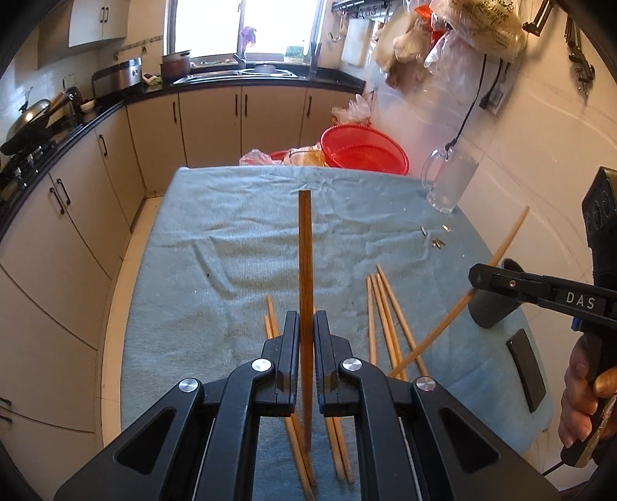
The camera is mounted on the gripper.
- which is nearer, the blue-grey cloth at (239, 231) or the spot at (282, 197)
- The nearer one is the blue-grey cloth at (239, 231).
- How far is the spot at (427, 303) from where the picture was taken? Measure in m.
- 0.330 m from the camera.
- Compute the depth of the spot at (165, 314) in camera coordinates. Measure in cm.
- Roughly 25.6 cm.
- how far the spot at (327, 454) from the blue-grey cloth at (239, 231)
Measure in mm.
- Somewhere around 333 mm.
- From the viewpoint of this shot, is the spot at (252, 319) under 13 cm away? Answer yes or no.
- No
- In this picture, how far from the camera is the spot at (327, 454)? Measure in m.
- Approximately 0.184 m.
